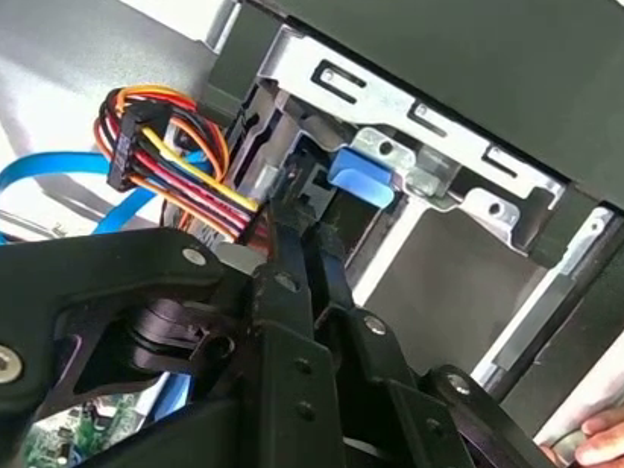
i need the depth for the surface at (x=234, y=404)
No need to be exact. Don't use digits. Nine centimetres.
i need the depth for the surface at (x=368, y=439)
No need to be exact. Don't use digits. Ten centimetres.
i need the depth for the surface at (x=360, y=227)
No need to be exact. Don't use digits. Seventeen centimetres.
